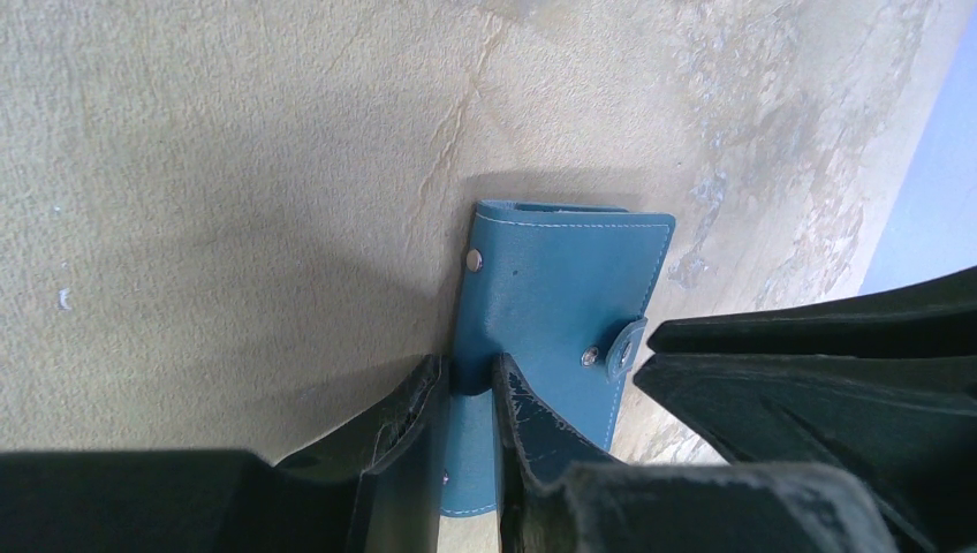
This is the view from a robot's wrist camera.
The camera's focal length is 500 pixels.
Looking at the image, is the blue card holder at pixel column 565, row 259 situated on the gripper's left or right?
right
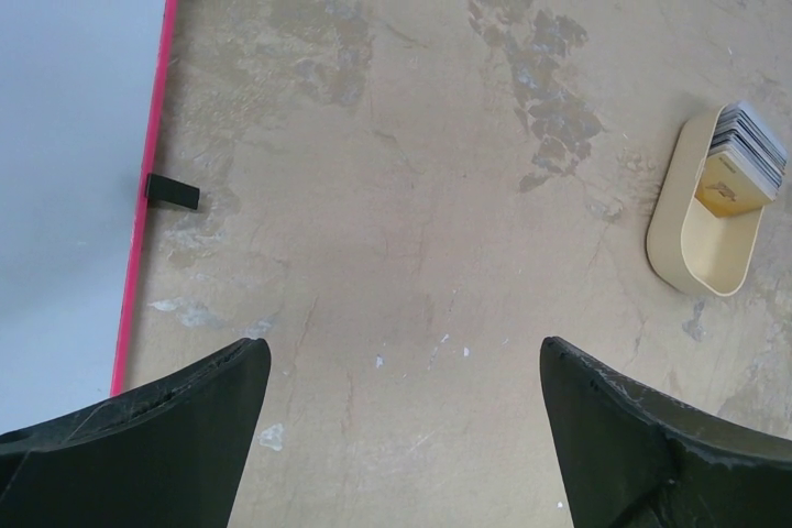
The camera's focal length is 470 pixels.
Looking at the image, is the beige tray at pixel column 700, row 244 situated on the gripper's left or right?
right
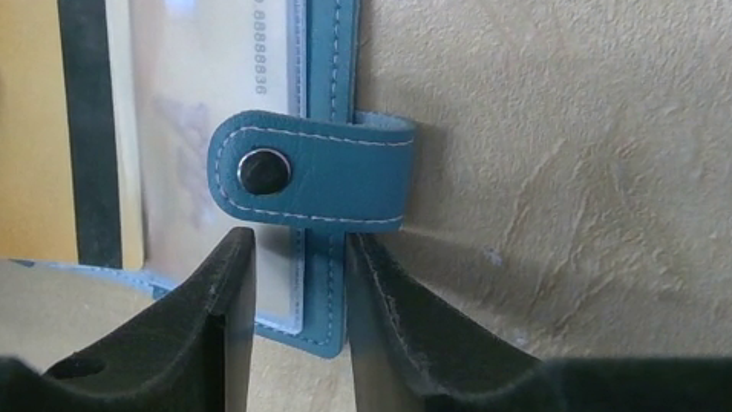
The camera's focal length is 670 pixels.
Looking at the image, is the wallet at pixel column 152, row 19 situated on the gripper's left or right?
left
